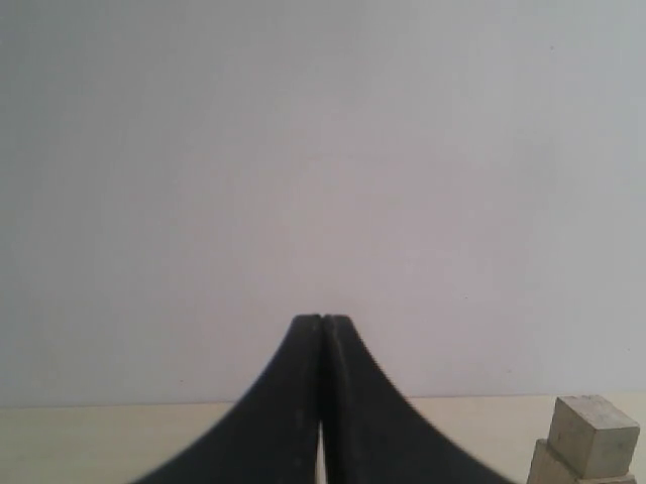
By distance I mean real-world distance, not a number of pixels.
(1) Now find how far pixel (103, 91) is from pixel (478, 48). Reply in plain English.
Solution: Pixel (103, 91) lies at a distance from pixel (478, 48) of about 47.0cm.
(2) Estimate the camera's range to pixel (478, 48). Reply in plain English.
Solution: The camera sees pixel (478, 48) at a depth of 64.9cm.
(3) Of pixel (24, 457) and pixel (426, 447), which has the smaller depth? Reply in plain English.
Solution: Between pixel (24, 457) and pixel (426, 447), the lens is nearest to pixel (426, 447).
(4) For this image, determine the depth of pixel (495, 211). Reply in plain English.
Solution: From where the picture was taken, pixel (495, 211) is about 70.4cm away.
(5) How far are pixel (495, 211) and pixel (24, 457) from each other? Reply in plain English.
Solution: Pixel (495, 211) and pixel (24, 457) are 65.7cm apart.
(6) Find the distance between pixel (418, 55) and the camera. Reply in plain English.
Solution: Pixel (418, 55) lies at roughly 63.8cm from the camera.
